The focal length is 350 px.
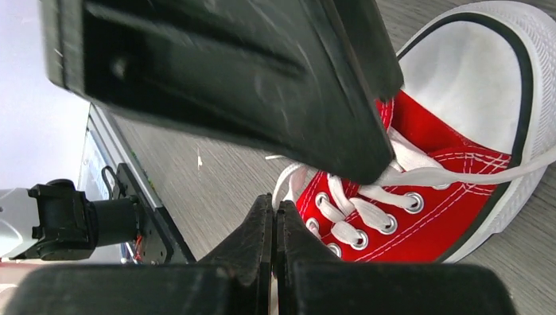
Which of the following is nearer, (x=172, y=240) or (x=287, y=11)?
(x=287, y=11)

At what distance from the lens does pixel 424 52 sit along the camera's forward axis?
0.153 metres

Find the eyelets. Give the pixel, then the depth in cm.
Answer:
(413, 204), 15.5 cm

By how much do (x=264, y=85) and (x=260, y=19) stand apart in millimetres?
16

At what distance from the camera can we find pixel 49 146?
26.26 inches

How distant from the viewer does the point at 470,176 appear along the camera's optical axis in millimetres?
143

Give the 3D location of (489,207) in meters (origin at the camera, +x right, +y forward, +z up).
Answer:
(0.091, 0.145, -0.021)

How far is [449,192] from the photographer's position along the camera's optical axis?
149 millimetres

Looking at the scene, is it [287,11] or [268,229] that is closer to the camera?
[287,11]

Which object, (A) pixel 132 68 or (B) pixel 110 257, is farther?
(B) pixel 110 257

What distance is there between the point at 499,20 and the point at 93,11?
0.138 m

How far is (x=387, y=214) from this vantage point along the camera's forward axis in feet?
0.526

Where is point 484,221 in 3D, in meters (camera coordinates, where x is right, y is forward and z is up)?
(0.091, 0.149, -0.028)

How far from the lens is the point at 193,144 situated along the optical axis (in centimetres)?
39.0

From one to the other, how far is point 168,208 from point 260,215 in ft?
1.161

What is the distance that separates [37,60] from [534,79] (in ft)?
2.228

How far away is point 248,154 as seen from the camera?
0.317 meters

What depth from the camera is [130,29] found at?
85mm
